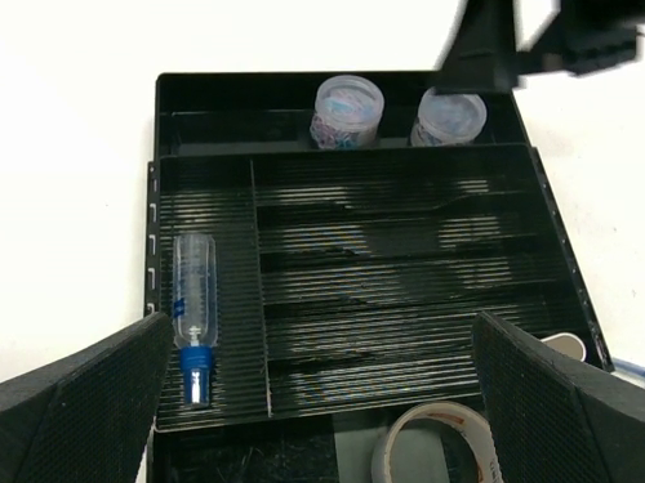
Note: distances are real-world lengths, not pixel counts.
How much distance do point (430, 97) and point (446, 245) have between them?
133mm

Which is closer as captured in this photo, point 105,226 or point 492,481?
point 492,481

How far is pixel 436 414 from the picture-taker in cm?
35.3

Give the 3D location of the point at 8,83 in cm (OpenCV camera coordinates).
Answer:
(-29.4, -14.8, 48.7)

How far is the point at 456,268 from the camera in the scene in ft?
1.392

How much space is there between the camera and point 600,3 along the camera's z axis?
258 mm

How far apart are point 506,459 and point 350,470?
257mm

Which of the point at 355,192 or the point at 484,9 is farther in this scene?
the point at 355,192

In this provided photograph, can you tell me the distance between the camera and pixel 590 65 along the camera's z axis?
0.274 meters

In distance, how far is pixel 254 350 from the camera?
1.239ft

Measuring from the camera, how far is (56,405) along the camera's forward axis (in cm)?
9.2

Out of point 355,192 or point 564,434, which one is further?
point 355,192

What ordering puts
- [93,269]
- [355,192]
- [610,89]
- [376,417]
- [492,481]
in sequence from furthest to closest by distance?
[610,89] → [355,192] → [93,269] → [376,417] → [492,481]

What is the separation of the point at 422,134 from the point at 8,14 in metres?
0.433

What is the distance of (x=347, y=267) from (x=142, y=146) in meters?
0.219

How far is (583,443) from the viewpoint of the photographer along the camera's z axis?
8.0 centimetres

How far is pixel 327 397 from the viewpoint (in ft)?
1.212

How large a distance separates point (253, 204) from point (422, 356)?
0.181 meters

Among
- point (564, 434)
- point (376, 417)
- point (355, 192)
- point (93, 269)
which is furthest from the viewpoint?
point (355, 192)

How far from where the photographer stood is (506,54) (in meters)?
0.300

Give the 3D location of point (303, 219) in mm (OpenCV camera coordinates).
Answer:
(-15, -18, 428)

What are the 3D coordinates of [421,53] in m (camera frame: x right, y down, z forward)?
(0.108, -0.205, 0.554)
